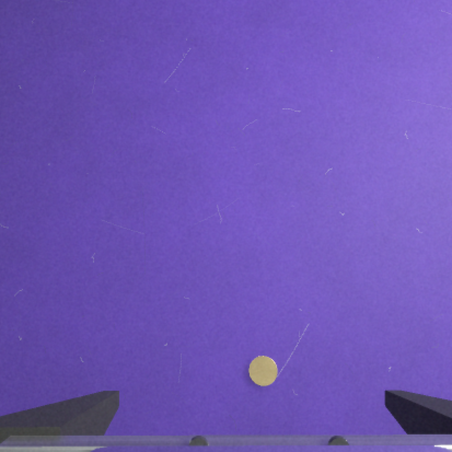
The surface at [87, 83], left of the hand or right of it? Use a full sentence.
With the gripper as reference, the surface at [87, 83] sits to the left.

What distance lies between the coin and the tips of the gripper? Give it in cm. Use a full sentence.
Measured from the fingertips, the coin is 14.5 centimeters away.

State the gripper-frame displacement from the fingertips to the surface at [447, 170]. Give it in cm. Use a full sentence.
From the current fingertip position, the surface at [447, 170] is reached by moving 18.9 centimeters right, 13.9 centimeters up and 15.7 centimeters forward.

